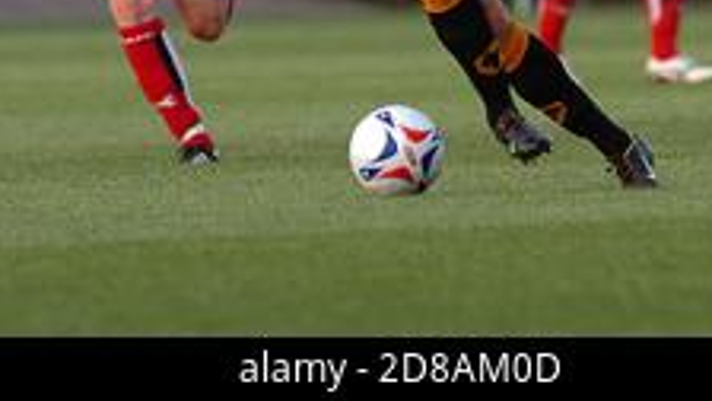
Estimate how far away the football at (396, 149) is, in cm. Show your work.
Endpoints: (347, 148), (445, 148)
True size ~ 31.1 cm
Apparent size = 445 - 347 = 98 px
Focal length ~ 3860 px
Depth = focal length * true size / apparent size = 3860 * 31.1 / 98 = 1225.0 cm
